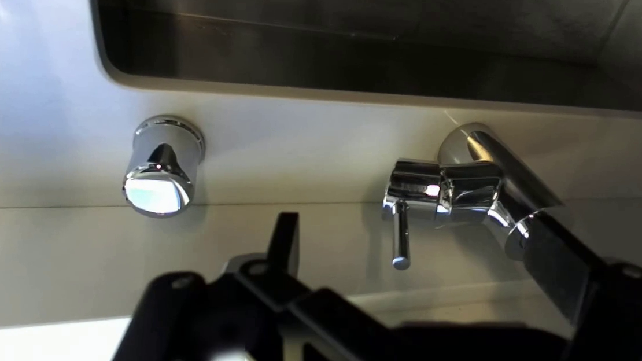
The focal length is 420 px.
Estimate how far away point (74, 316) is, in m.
0.247
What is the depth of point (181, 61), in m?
0.335
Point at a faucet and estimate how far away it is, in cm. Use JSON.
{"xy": [471, 188], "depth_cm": 29.8}
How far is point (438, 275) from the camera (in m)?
0.331
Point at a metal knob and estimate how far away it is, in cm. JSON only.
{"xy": [168, 155], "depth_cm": 25.8}
